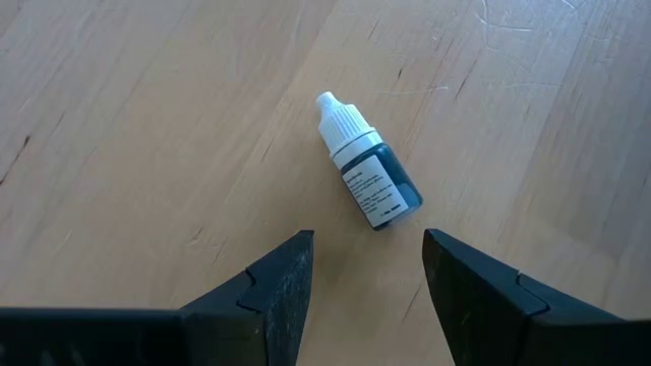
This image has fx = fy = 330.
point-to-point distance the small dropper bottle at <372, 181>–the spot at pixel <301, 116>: 0.039 meters
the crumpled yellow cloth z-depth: no crumpled yellow cloth visible
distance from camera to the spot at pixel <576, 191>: 0.139 meters
